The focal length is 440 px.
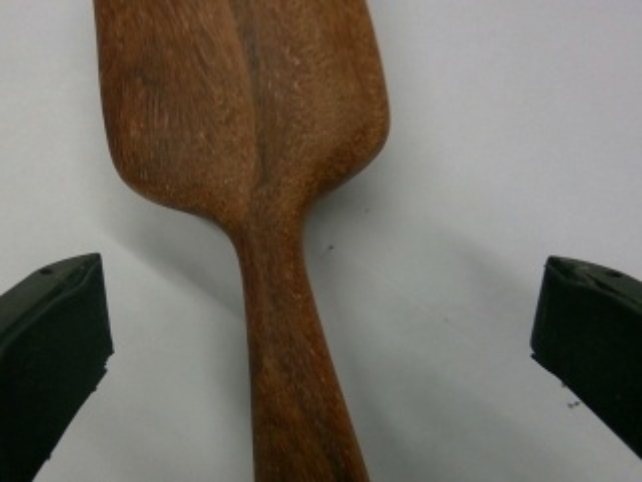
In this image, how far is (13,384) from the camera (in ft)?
0.178

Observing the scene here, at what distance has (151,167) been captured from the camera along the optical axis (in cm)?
11.3

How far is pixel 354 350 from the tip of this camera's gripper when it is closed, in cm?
3.5

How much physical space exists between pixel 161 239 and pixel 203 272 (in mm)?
19

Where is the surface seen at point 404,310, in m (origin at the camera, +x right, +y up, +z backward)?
(0.025, -0.021, -0.137)

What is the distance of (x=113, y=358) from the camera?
128 mm

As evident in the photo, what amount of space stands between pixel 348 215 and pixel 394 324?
0.038 meters

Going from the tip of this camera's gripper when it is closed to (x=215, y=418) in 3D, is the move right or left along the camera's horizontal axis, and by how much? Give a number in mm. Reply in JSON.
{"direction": "left", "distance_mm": 29}

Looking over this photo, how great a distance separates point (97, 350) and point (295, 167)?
0.207ft

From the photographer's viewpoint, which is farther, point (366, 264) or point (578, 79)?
point (578, 79)

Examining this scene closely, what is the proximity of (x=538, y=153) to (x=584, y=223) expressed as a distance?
28 mm

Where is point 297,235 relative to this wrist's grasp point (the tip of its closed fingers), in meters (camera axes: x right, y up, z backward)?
(-0.004, 0.008, 0.000)

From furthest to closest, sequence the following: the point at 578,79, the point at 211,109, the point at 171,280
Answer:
the point at 578,79 > the point at 171,280 > the point at 211,109

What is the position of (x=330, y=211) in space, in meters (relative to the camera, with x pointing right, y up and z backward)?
(0.003, 0.010, -0.147)

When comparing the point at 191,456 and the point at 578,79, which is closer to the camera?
the point at 191,456

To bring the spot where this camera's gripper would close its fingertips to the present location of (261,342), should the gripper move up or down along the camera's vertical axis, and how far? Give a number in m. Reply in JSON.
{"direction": "down", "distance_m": 0.019}

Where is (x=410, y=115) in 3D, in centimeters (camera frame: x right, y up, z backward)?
(3.2, 4.5, -16.0)

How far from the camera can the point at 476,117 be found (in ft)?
0.528

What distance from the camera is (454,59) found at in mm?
169

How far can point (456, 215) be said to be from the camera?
148mm

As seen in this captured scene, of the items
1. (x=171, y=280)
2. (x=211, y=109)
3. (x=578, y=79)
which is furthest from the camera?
(x=578, y=79)

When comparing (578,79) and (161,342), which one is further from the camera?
(578,79)

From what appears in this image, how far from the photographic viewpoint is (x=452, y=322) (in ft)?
0.448

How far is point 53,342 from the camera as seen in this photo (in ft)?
0.210

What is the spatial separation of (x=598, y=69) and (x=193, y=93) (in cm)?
14.8

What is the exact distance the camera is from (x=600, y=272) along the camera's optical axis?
0.278ft

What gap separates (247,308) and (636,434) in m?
0.079
